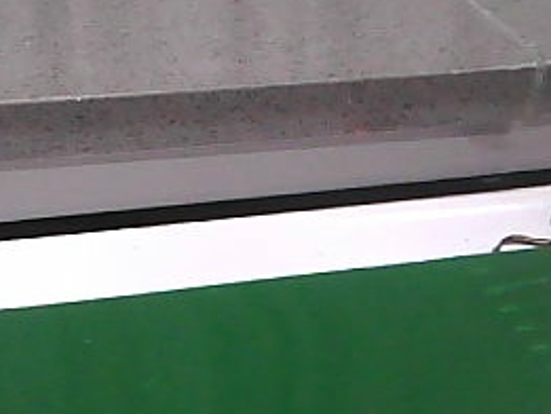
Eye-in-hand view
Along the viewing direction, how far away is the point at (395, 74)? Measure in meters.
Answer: Roughly 0.666 meters.
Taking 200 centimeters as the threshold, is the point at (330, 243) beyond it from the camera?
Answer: no
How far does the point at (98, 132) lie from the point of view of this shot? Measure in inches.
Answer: Somewhere near 24.9 inches.
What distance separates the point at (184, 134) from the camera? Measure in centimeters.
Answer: Estimated at 64.8 centimeters.
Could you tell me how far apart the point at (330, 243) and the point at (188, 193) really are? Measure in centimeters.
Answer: Estimated: 10.0 centimeters.
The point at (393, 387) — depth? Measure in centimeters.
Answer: It's roughly 43.7 centimeters from the lens.
